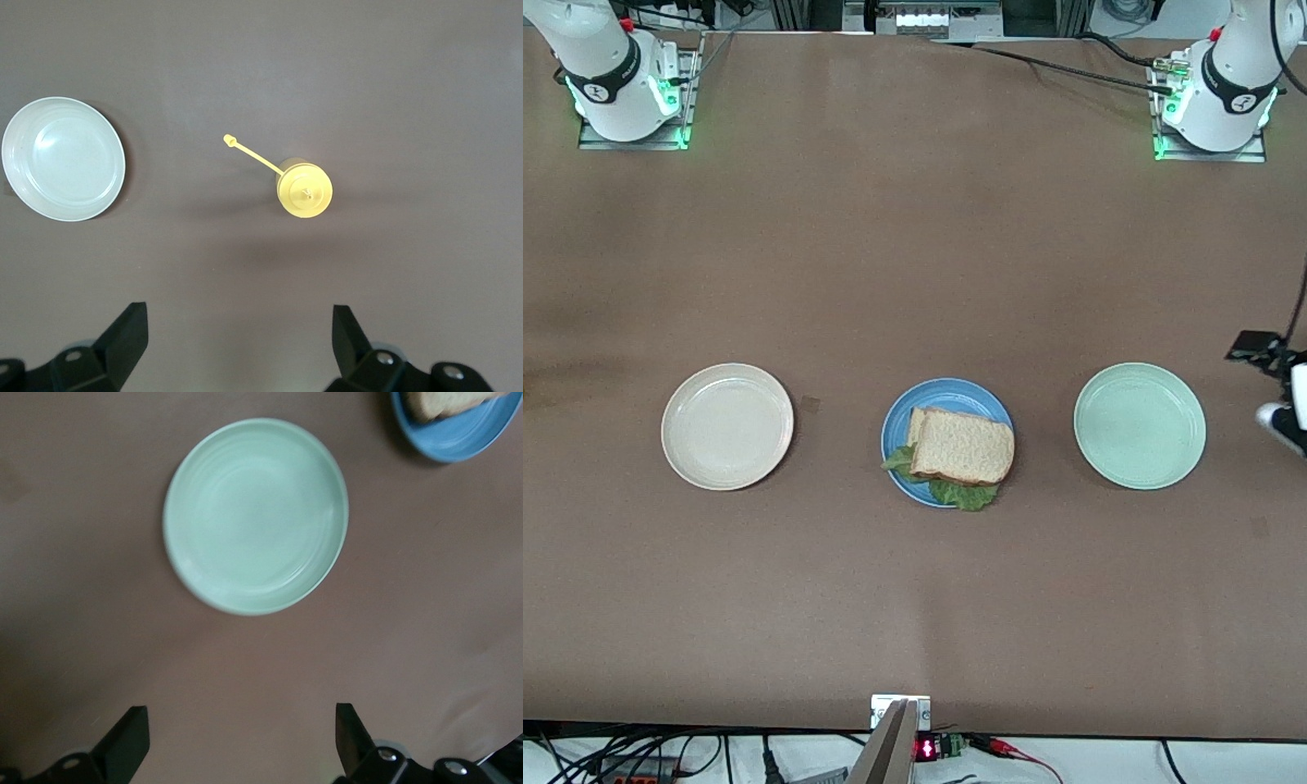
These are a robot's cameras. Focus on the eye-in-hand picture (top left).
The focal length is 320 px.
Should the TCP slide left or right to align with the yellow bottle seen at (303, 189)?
right

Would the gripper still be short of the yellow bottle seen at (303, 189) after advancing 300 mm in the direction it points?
no

